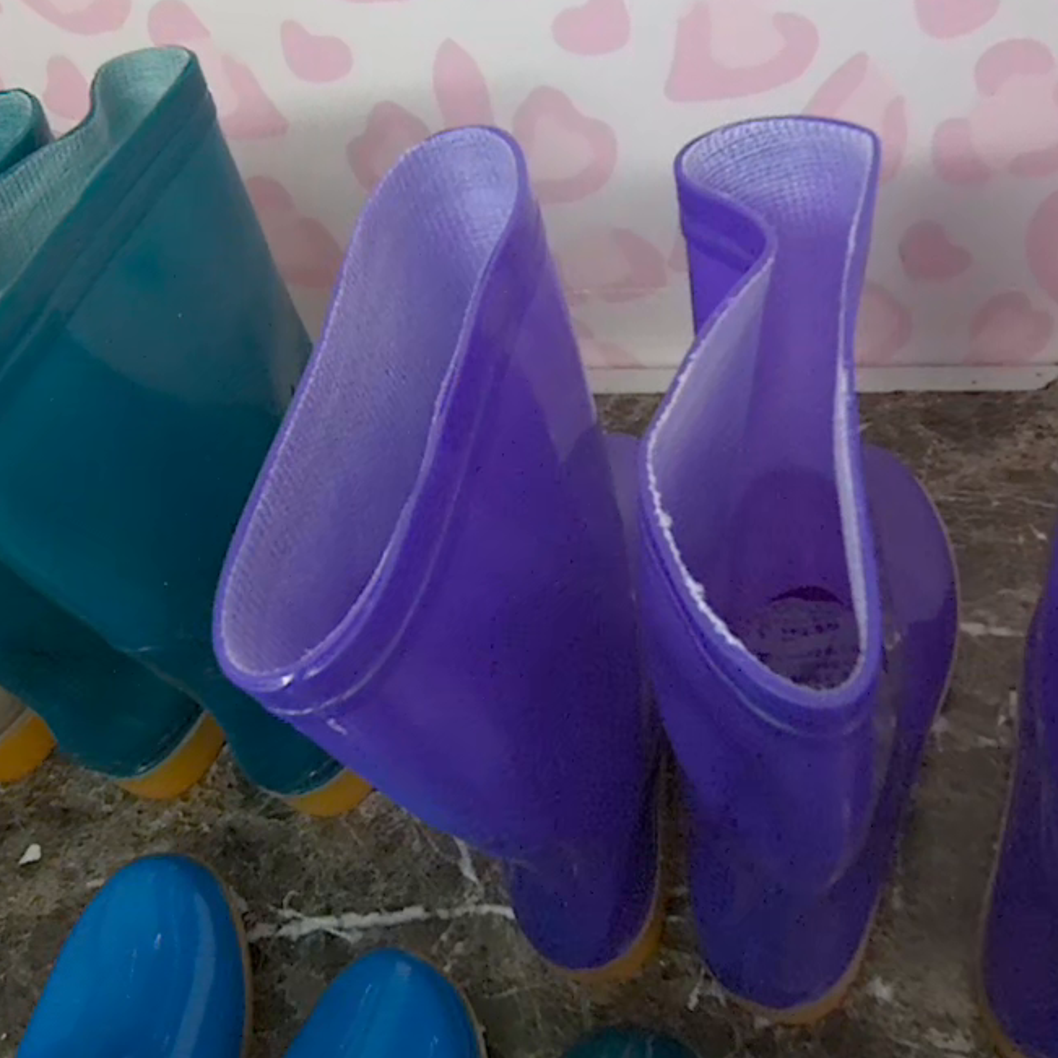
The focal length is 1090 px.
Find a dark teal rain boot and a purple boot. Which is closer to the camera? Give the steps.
Dark teal rain boot: at (78, 372), depth ≈ 32.6 cm
Purple boot: at (815, 719), depth ≈ 18.6 cm
Compare the depths: 18.6 < 32.6
Closer: purple boot
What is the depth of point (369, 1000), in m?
0.403
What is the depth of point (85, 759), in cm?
49.5
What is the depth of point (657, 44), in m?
0.509
